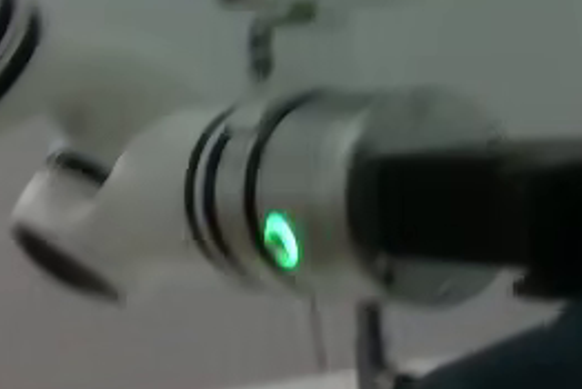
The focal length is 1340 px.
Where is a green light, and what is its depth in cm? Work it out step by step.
Location: (281, 236)
Edges: (271, 212), (290, 269)
Size in the image = √((290 − 271)² + (269 − 212)²) = 60 px
True size ≈ 1.6 cm
Depth = focal length × true size / size in the image = 1340 × 1.6 / 60 = 35.7 cm
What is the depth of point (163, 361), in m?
1.544
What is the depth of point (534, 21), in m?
1.482
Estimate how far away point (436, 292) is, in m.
0.335
